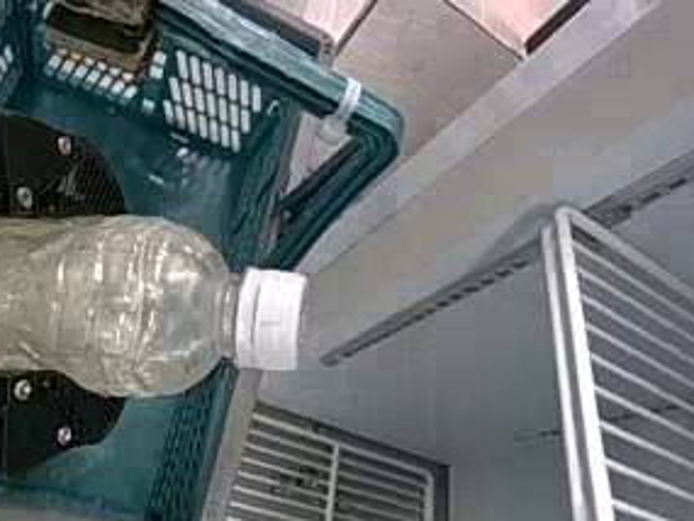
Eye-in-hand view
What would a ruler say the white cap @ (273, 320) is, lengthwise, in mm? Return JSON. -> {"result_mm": 28}
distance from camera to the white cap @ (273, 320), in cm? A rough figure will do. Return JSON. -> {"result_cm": 14}
